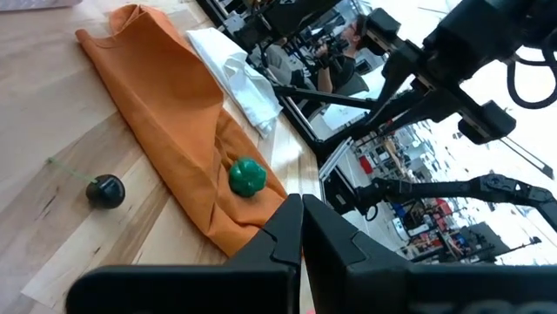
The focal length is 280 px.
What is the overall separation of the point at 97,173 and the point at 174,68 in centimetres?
15.2

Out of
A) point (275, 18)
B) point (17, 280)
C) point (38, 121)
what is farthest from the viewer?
point (275, 18)

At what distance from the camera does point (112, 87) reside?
0.874ft

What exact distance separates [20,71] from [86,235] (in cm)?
13.3

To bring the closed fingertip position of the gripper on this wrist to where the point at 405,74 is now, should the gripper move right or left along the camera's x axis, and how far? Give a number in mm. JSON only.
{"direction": "right", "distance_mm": 134}

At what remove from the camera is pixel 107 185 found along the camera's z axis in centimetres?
20.0

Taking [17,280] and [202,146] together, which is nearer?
[17,280]

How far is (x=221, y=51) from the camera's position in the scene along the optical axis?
54.3cm

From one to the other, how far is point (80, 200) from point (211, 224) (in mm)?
115

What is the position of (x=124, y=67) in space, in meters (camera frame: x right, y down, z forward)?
(-0.162, -0.096, 0.291)

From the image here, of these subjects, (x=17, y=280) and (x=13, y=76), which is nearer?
(x=17, y=280)

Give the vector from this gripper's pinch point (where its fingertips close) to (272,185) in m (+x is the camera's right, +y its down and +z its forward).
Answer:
(-0.022, 0.021, 0.326)

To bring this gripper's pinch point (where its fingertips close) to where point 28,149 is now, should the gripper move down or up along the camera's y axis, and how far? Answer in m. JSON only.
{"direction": "up", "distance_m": 0.026}

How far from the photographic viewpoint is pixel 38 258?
16.2cm

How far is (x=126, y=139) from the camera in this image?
0.260 m

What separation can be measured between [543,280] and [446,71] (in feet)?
1.071

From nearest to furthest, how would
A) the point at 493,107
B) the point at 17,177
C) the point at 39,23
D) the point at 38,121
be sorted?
the point at 17,177
the point at 38,121
the point at 39,23
the point at 493,107

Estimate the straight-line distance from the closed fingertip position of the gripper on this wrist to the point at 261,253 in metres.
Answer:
0.050

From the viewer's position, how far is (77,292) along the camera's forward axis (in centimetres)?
3.5

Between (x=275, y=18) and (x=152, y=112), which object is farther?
(x=275, y=18)

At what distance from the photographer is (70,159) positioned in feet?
0.677

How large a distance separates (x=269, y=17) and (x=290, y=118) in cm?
26.8

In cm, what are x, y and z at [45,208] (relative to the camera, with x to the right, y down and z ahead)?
(-14.9, 3.1, 17.7)

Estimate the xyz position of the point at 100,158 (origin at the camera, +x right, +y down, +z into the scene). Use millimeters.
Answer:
(-146, -1, 227)

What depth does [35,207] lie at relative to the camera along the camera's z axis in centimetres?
17.3

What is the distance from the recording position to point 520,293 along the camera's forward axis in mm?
36

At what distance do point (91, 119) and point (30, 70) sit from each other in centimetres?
5.2
